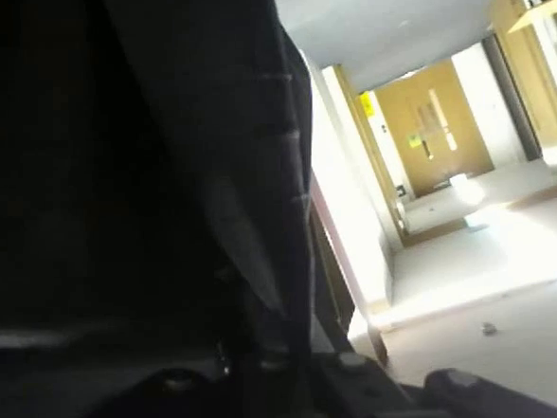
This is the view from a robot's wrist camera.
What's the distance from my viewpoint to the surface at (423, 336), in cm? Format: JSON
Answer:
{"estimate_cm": 513}
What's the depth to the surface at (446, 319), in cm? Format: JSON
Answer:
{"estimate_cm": 532}
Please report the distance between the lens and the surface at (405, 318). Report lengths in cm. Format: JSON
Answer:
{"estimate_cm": 574}
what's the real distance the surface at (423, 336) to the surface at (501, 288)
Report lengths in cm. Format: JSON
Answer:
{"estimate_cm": 88}
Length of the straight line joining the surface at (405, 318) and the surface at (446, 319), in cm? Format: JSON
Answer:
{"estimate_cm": 48}
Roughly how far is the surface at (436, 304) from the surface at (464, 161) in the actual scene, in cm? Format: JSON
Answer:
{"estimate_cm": 345}
